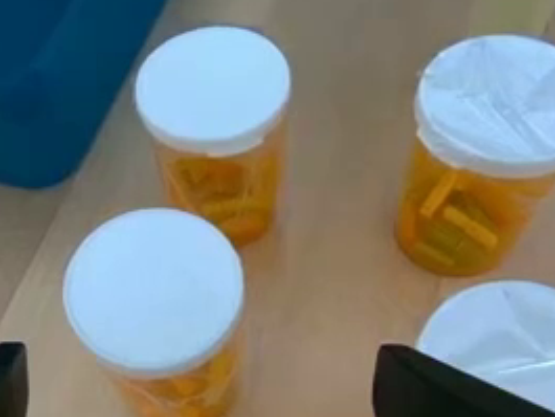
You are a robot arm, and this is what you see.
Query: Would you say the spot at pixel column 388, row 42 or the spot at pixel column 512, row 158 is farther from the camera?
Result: the spot at pixel column 388, row 42
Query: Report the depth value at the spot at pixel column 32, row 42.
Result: 31.2 centimetres
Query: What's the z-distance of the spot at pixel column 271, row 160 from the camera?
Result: 21.9 centimetres
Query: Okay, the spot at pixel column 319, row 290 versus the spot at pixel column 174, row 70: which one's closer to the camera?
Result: the spot at pixel column 174, row 70
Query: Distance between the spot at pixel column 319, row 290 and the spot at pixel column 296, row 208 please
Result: 3.5 centimetres
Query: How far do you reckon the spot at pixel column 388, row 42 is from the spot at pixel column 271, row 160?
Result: 11.9 centimetres
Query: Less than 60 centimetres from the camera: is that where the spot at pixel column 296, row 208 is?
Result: yes
